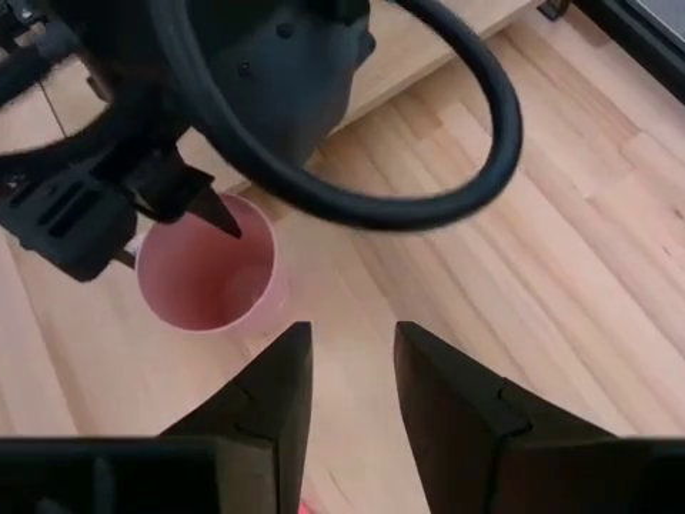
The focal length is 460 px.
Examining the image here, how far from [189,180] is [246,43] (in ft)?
0.241

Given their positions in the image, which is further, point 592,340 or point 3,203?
point 592,340

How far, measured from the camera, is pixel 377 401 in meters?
0.326

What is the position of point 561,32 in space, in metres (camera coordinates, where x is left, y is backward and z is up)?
(-0.185, -0.402, 0.190)

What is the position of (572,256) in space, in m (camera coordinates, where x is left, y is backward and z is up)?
(-0.167, -0.345, 0.000)

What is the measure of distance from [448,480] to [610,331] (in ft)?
0.988

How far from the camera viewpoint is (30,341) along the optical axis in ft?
1.191

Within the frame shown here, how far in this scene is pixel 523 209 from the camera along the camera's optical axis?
358mm

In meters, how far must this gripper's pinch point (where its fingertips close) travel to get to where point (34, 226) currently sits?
0.125

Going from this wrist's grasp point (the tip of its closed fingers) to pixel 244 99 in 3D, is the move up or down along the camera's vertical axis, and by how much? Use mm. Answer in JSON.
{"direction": "up", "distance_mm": 67}

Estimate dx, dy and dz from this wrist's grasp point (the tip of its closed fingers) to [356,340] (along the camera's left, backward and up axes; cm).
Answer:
(-0.5, -23.1, -4.2)

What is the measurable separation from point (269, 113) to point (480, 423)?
109 mm

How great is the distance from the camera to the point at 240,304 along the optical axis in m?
0.347

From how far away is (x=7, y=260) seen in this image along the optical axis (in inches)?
15.25

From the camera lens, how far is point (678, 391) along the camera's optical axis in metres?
0.312

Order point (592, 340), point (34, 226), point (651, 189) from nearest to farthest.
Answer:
1. point (34, 226)
2. point (592, 340)
3. point (651, 189)

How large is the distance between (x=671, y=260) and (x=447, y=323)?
0.163 meters

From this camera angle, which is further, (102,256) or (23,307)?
(23,307)

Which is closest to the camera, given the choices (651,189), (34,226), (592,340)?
(34,226)

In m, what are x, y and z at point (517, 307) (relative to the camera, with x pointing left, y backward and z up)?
(-0.124, -0.337, -0.036)

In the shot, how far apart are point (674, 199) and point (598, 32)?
6.15 inches

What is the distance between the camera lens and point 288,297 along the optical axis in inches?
13.94

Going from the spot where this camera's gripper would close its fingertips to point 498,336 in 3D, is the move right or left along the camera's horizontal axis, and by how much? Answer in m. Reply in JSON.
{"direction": "right", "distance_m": 0.105}

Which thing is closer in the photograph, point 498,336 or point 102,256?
point 102,256

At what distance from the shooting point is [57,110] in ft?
1.229

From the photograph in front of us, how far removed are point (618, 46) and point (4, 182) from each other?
17.49 inches

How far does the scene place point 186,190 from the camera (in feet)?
0.632
